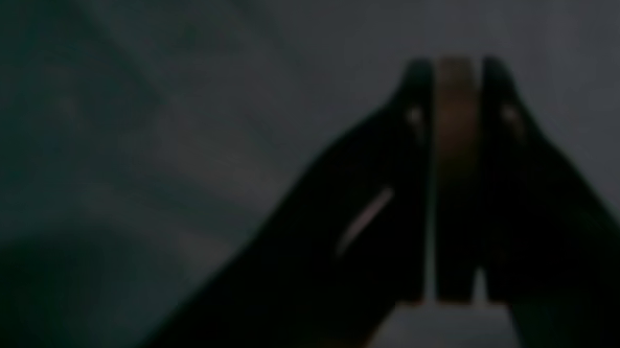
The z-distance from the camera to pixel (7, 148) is 202 millimeters.
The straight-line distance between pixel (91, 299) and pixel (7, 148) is 53 millimeters.
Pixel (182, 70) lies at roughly 192 millimeters from the camera.
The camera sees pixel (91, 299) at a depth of 204 millimeters.
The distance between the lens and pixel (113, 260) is 202 millimeters.
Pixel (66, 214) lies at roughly 202 millimeters from the camera.
